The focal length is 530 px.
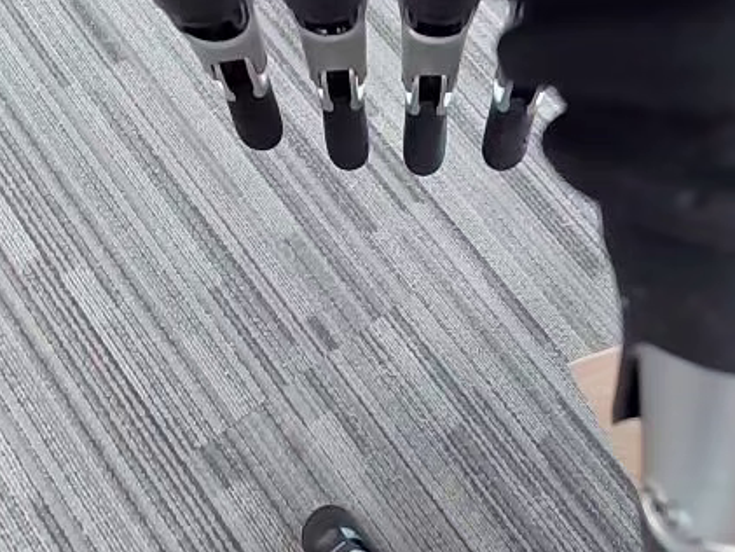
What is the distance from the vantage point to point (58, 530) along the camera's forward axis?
511 millimetres

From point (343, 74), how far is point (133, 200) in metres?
0.527

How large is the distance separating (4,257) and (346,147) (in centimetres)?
53.9

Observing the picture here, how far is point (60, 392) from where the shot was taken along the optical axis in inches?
21.42

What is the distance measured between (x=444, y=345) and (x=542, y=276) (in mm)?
152

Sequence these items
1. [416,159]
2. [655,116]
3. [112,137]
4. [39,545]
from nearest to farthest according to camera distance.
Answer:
[655,116] → [416,159] → [39,545] → [112,137]

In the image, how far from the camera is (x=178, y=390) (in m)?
0.555

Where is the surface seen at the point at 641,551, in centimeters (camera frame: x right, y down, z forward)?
(29.1, 29.1, 55.1)

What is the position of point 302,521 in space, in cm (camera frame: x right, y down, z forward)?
(-6.2, 24.1, 53.3)

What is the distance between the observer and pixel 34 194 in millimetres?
596

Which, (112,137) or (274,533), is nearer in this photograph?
(274,533)

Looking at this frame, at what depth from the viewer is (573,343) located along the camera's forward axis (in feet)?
2.009

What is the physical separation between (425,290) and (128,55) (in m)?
0.462

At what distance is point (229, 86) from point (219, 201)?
1.607ft

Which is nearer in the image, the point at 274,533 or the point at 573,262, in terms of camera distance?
the point at 274,533

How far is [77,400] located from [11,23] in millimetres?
462

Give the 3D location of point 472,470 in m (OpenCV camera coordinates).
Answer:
(0.112, 0.206, 0.561)

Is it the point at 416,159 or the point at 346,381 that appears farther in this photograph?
the point at 346,381

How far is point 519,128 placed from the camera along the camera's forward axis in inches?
5.29

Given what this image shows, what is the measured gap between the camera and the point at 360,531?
1.749ft

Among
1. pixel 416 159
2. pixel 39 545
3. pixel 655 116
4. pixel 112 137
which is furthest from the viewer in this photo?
pixel 112 137

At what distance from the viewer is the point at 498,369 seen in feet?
1.950

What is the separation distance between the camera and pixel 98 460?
0.531 meters
